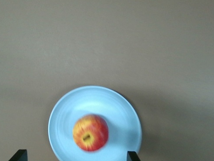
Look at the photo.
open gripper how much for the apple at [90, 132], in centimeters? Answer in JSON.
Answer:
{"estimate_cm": 7.0}
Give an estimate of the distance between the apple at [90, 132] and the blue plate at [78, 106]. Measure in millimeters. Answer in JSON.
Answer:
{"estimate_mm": 76}
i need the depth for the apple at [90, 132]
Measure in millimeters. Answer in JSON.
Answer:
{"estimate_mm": 325}
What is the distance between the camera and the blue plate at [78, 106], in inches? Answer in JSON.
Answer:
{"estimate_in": 14.8}
